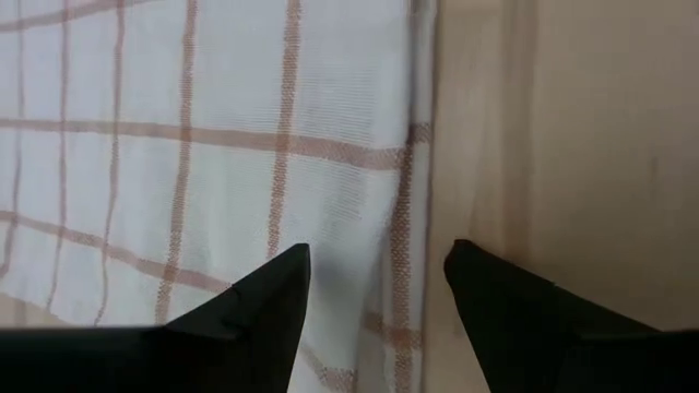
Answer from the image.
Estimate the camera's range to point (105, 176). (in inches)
6.9 in
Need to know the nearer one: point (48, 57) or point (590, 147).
Point (590, 147)
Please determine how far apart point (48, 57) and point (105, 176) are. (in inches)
3.4 in
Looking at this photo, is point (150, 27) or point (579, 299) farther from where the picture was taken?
Point (150, 27)
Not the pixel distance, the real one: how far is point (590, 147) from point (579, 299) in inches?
1.4 in
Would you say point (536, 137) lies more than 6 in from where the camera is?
No
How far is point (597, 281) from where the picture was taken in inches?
3.3 in
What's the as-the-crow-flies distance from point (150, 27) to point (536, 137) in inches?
6.4 in
